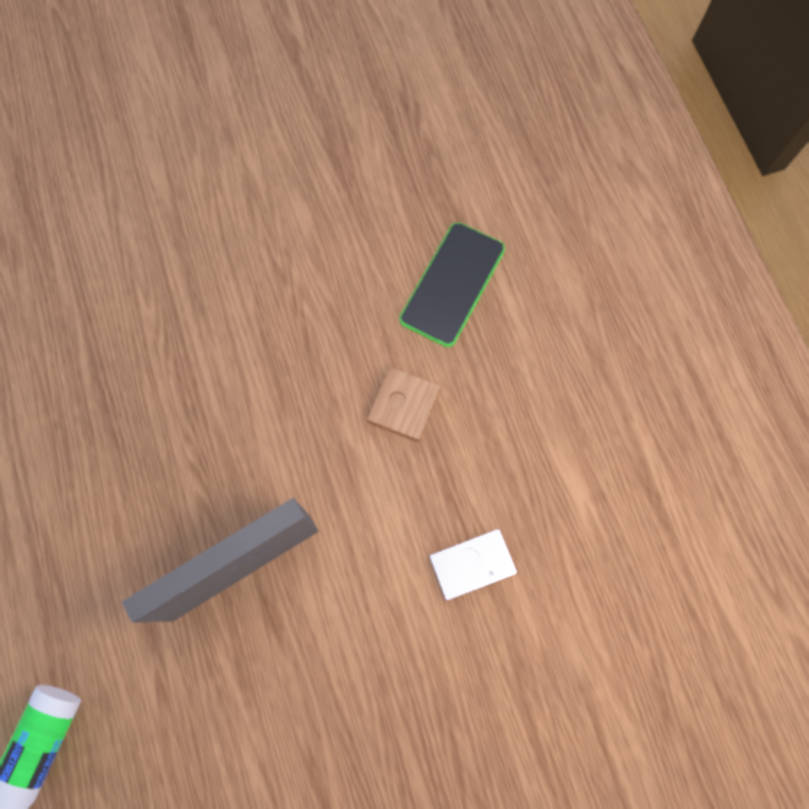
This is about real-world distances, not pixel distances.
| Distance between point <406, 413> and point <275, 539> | 8 inches |
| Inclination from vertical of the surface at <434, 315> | 90 degrees |
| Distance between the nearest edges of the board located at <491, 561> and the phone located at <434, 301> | 8 inches |
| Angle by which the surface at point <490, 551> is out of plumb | 90 degrees |
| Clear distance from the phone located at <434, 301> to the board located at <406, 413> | 2 inches |
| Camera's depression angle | 74 degrees |
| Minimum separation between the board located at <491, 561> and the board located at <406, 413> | 5 inches |
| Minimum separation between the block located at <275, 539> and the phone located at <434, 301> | 9 inches |
